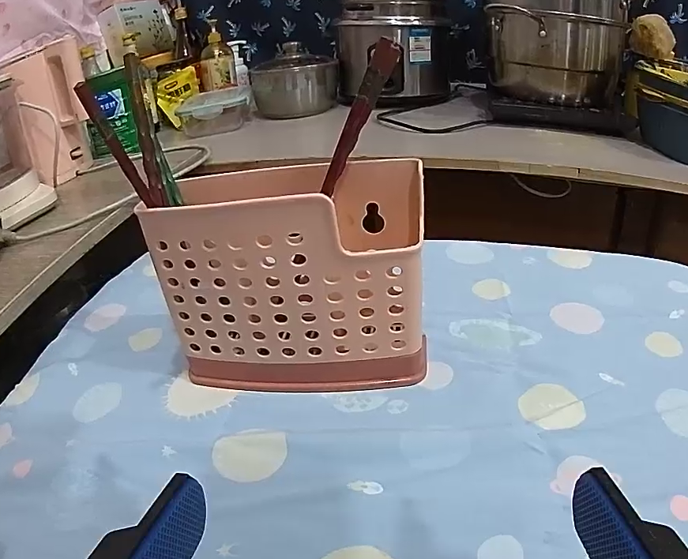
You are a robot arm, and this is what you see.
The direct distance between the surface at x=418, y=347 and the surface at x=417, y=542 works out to 13.7 cm.
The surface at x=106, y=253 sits 64.1 cm from the camera.
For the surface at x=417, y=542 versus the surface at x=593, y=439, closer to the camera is the surface at x=417, y=542.
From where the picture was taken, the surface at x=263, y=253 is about 29.8 cm away.
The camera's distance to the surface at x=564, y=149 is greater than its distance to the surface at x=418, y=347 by 37.0 cm.
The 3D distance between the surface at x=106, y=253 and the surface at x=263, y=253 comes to 45.0 cm.
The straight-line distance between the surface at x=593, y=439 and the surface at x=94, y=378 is 39.8 cm.
